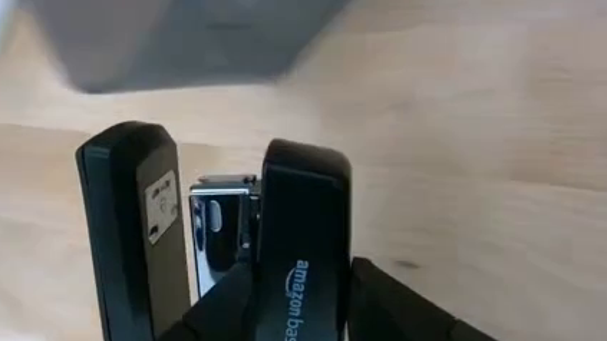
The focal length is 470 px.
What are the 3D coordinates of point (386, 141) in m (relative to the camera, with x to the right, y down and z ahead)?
(0.030, -0.010, 0.175)

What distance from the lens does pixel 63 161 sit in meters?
0.292

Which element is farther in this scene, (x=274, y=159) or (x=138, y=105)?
(x=138, y=105)

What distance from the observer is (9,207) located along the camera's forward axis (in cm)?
33.9

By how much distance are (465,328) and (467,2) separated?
0.392ft

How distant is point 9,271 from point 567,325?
0.377 metres

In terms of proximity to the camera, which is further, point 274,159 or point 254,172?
point 254,172

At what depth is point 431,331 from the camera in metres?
0.071

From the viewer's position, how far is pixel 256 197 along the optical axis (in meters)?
0.103

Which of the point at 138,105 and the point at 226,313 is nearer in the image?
the point at 226,313

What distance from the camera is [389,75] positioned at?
173mm

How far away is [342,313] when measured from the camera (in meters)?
0.097

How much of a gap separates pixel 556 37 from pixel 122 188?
0.426 feet

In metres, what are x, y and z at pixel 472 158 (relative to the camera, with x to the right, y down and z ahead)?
(0.055, -0.004, 0.160)

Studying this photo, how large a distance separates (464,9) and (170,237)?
4.68 inches

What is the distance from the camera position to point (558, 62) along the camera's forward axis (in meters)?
0.146

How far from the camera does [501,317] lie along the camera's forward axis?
15.7 cm

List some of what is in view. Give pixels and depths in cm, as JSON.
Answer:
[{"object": "black stapler", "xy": [297, 300], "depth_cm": 9.6}]
